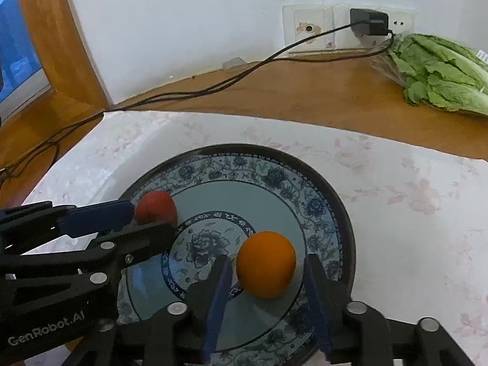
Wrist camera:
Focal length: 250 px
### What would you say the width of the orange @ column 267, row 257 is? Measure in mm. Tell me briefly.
29 mm, roughly.

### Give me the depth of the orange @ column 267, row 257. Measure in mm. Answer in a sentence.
The depth is 116 mm.

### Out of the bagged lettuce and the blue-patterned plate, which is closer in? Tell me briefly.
Looks like the blue-patterned plate.

